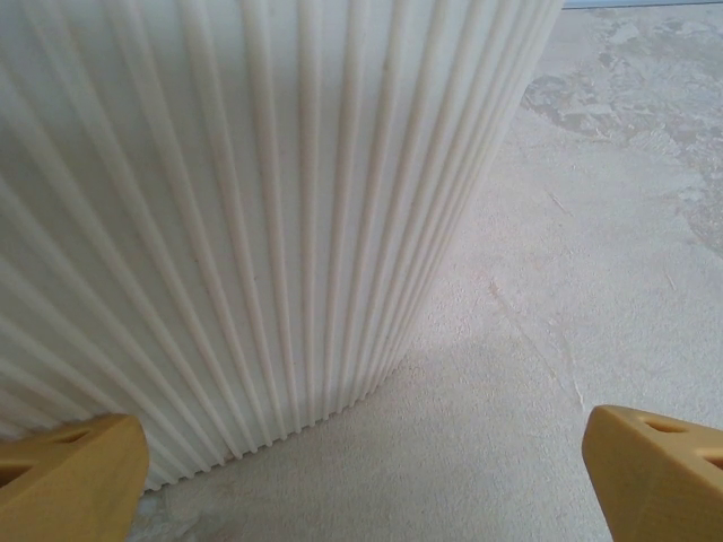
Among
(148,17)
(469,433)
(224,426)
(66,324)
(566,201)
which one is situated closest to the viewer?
(148,17)

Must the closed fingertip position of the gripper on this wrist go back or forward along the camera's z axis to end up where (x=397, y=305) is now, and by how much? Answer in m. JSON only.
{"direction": "forward", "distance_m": 0.030}

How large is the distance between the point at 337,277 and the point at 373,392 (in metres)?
0.083

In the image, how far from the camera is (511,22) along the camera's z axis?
69 millimetres

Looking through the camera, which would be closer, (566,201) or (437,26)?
(437,26)

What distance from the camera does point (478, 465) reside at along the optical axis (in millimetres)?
151

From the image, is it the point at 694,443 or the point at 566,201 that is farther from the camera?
the point at 566,201

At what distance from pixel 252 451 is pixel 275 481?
0.012m

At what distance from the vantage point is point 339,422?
15.8cm

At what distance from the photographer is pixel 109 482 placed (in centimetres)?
8.2

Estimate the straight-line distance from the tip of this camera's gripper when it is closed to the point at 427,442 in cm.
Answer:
7.1

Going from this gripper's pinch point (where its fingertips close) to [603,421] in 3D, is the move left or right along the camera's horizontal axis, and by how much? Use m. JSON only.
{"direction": "right", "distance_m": 0.048}

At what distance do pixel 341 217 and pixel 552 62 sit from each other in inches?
13.30

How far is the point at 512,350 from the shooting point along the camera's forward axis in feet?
0.589

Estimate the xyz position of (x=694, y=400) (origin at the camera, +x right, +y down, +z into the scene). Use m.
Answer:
(0.131, 0.051, 0.170)

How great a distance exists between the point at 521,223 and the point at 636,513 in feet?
0.551

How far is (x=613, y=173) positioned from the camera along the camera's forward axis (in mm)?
257

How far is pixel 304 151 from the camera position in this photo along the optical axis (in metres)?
0.068

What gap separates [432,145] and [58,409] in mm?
84

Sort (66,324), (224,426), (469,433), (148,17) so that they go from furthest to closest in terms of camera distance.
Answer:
1. (469,433)
2. (224,426)
3. (66,324)
4. (148,17)

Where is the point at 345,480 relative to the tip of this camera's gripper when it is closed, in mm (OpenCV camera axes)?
(-5, 37, 53)

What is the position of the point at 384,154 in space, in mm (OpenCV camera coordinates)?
(5, -20, 76)

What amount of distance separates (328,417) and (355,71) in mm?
125

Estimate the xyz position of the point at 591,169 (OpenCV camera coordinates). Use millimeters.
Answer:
(138, -58, 257)

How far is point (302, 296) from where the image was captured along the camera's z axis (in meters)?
0.095

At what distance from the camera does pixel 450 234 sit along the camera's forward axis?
114 millimetres
